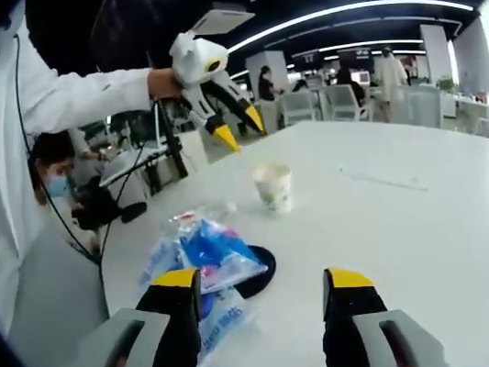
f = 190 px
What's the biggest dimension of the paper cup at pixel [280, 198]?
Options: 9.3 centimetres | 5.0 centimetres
9.3 centimetres
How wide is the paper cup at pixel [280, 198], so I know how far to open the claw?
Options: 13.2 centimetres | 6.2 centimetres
6.2 centimetres
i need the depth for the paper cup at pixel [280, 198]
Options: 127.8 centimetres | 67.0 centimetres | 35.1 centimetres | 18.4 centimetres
35.1 centimetres
